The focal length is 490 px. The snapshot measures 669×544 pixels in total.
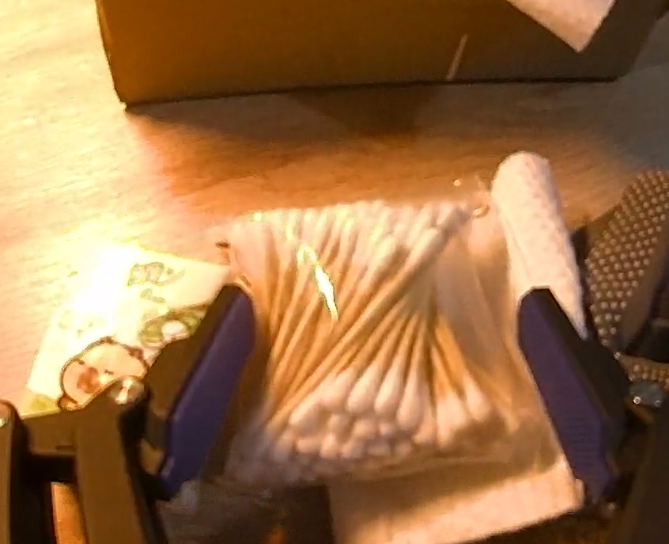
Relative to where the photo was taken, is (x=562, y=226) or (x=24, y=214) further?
(x=24, y=214)

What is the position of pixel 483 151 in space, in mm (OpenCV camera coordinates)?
(60, -48, 186)

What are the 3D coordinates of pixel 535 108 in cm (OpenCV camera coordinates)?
(9.3, -7.3, 20.0)

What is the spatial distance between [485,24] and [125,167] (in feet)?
0.51

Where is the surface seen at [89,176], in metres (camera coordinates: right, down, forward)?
(-0.094, -0.032, 0.166)

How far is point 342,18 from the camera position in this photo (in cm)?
16.2

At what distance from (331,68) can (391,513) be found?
162 mm

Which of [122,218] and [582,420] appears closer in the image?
[582,420]

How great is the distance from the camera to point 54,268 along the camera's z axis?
146 mm

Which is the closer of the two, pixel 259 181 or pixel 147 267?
pixel 147 267

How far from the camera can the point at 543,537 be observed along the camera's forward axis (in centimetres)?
11.4

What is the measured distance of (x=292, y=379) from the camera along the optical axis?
0.349 ft

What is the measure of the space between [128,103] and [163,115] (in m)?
0.02

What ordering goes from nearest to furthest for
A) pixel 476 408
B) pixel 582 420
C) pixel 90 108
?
pixel 582 420, pixel 476 408, pixel 90 108

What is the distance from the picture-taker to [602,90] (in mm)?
212

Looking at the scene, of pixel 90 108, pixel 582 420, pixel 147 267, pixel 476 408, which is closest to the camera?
pixel 582 420

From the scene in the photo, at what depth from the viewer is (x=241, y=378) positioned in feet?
0.35

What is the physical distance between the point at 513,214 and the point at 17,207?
175 mm

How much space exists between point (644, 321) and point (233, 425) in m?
0.11

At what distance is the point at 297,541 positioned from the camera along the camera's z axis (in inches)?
4.49

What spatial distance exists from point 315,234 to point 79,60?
6.80 inches

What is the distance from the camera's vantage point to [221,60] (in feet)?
0.57

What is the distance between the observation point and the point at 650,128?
0.20 meters
